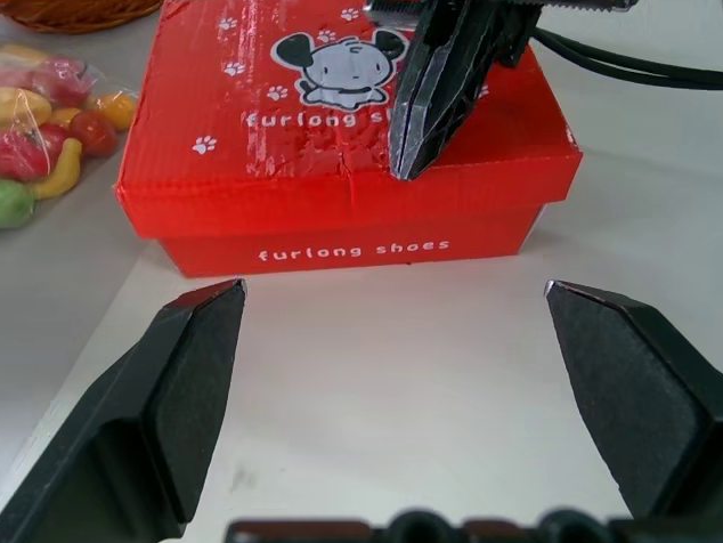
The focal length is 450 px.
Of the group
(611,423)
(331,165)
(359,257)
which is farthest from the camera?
(359,257)

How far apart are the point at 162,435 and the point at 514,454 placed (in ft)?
0.592

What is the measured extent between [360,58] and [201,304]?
0.654ft

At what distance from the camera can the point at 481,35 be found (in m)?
0.160

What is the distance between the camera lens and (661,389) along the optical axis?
0.067 metres

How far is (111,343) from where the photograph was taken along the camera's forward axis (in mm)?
239

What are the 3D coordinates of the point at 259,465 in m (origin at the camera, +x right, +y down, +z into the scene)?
(-0.046, 0.088, 0.203)

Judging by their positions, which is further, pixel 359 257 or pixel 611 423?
pixel 359 257

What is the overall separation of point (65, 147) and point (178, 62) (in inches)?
4.18

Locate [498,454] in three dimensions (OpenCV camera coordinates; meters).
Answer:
(0.062, 0.083, 0.202)

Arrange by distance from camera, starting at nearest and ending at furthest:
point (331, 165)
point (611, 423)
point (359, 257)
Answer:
point (611, 423)
point (331, 165)
point (359, 257)

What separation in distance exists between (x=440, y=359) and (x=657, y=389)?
0.161 m

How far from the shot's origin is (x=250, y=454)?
0.675 ft

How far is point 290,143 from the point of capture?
0.679 feet

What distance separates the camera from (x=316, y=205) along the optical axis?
0.686 feet

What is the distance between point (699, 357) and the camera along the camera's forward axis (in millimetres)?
68

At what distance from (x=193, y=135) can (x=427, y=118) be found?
0.113 m

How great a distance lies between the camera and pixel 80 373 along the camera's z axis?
0.231 meters

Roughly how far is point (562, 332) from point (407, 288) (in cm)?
15.3

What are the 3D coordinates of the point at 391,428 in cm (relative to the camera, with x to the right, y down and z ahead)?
(1.4, 7.4, 21.0)

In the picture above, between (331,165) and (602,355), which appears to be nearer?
(602,355)

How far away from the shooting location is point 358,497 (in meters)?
0.194
